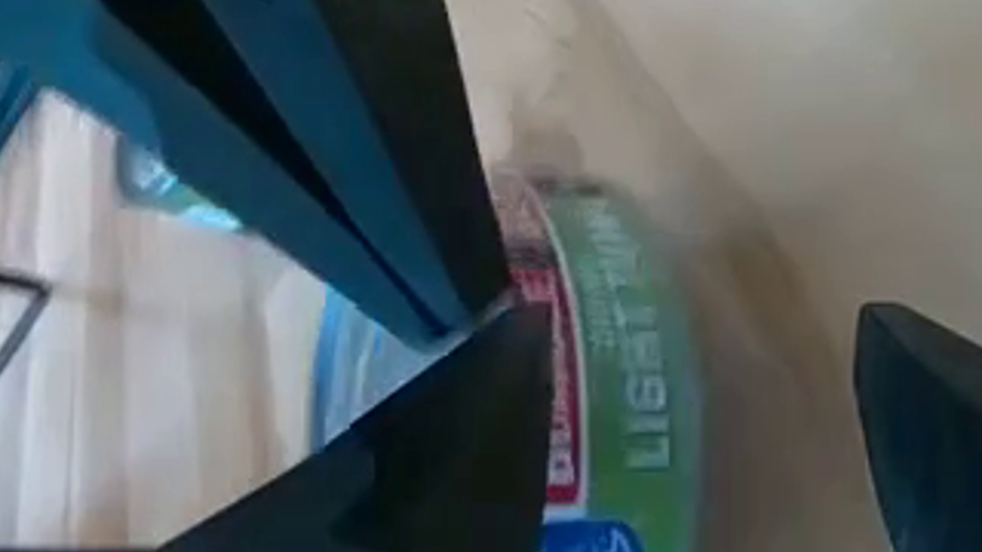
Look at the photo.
Please say if the green-labelled tuna tin near (624, 464) is on the left or right of the tool. Left
Tell me how far into the scene the green-labelled tuna tin near (624, 464) sits, measured from the camera. 13.3 centimeters
